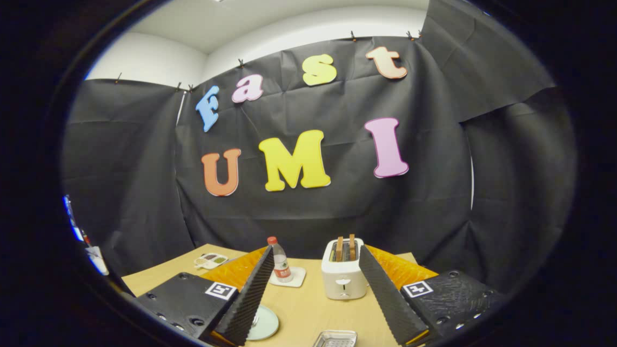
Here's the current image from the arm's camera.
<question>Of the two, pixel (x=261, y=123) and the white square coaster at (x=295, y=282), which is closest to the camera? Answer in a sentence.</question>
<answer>Between the white square coaster at (x=295, y=282) and pixel (x=261, y=123), the nearer to the camera turns out to be the white square coaster at (x=295, y=282).</answer>
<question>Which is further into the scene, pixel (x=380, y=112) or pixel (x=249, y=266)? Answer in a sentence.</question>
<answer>Checking pixel (x=380, y=112) against pixel (x=249, y=266), the farther from the camera turns out to be pixel (x=380, y=112).</answer>
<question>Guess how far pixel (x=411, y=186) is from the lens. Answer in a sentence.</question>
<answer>Seen from the camera, pixel (x=411, y=186) lies at a depth of 697 mm.</answer>
